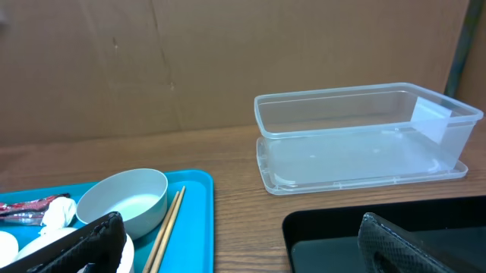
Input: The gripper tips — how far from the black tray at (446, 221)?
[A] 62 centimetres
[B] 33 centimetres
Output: B
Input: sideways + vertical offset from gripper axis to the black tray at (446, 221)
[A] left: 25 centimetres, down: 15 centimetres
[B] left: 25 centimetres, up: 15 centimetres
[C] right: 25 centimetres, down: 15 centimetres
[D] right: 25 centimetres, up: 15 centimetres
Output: C
